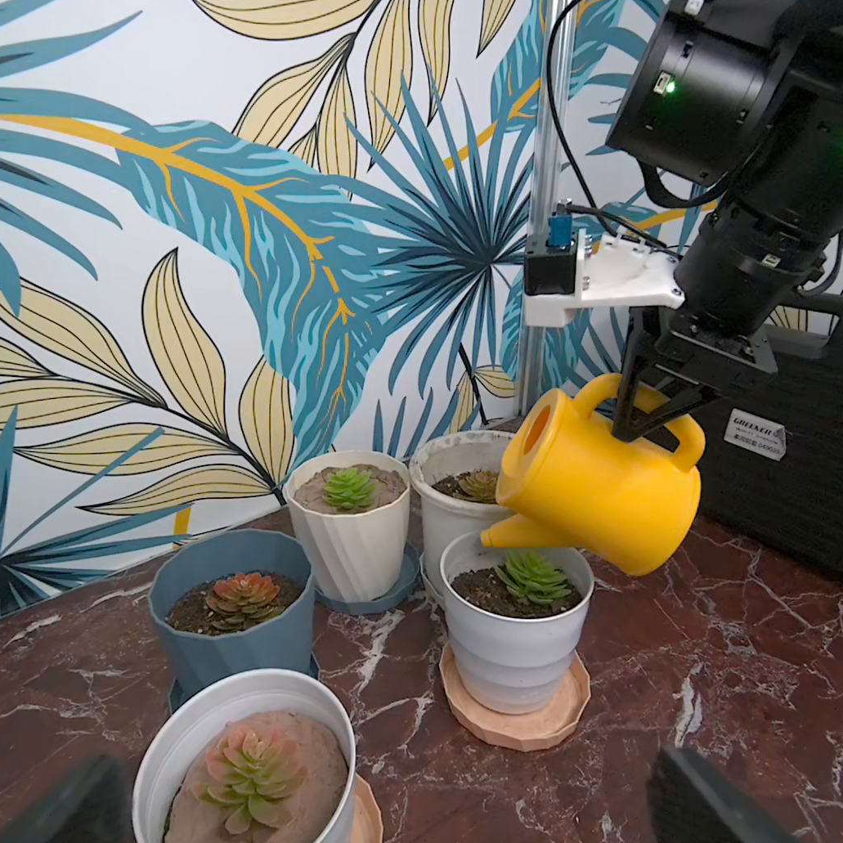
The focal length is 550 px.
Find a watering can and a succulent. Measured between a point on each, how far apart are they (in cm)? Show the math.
Watering can: at (598, 490), depth ≈ 38.9 cm
Succulent: at (533, 578), depth ≈ 48.1 cm
Gap across the image ≈ 8.0 cm
Depth gap = 48.1 − 38.9 = 9.2 cm
Total distance = √(gap across the image² + depth gap²) = √(8.0² + 9.2²) = 12.2 cm
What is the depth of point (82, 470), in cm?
64.8
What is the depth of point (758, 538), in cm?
69.6
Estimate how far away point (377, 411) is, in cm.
89.6
